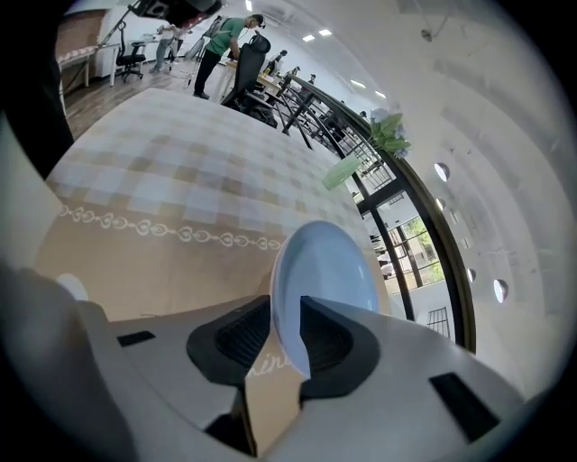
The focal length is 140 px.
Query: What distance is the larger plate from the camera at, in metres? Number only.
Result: 0.240
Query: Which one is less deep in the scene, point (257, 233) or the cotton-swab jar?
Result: can't see any cotton-swab jar
